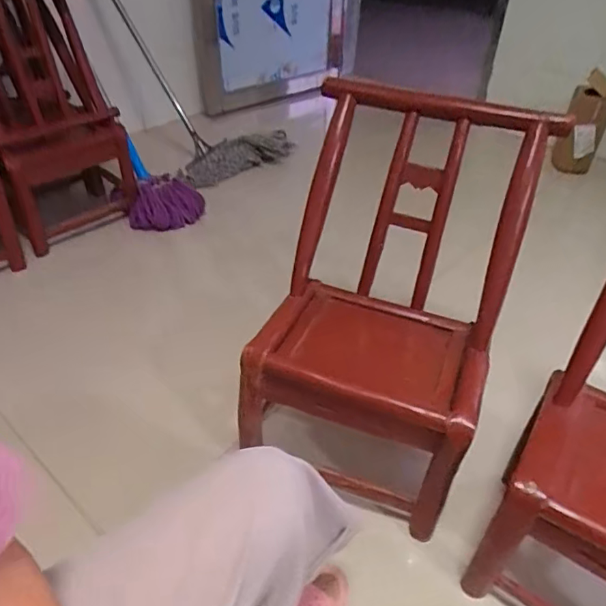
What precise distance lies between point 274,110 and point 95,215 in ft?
4.82

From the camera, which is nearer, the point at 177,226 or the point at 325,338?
the point at 325,338

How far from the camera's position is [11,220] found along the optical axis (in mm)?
1375

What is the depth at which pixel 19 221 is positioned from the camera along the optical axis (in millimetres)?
1423

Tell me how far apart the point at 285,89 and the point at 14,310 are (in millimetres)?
1798

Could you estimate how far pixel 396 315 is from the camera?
948 millimetres

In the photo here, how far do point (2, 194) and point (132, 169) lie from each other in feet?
1.16

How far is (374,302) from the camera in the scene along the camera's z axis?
948 mm

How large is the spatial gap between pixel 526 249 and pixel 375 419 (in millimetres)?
1870

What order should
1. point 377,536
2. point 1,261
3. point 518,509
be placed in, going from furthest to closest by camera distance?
point 1,261 > point 377,536 > point 518,509

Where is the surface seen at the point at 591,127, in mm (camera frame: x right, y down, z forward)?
(1150, -698, 2046)

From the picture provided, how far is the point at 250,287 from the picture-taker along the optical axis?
5.465 feet

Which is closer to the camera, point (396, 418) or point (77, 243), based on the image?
point (396, 418)

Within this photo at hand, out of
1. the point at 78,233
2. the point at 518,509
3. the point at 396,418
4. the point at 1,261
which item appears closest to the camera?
the point at 518,509

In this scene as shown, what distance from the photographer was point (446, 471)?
31.65 inches

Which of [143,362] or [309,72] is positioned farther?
[309,72]

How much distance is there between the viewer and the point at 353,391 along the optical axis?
787mm

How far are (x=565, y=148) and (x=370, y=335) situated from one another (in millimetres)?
1583

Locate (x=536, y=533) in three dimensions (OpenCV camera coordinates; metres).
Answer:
(0.310, 0.306, 0.681)

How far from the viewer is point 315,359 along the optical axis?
1.07 metres

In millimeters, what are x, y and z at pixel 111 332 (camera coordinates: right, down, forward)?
(-620, 94, 1661)

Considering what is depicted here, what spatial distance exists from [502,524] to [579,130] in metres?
1.86

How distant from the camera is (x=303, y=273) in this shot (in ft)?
3.10
